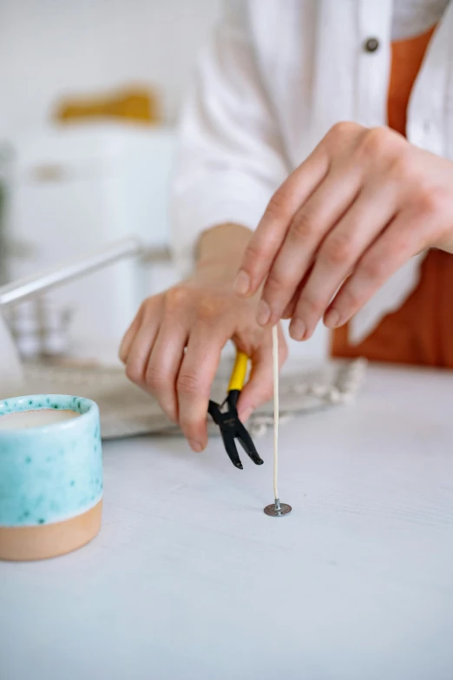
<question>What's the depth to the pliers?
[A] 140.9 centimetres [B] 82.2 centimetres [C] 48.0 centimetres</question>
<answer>C</answer>
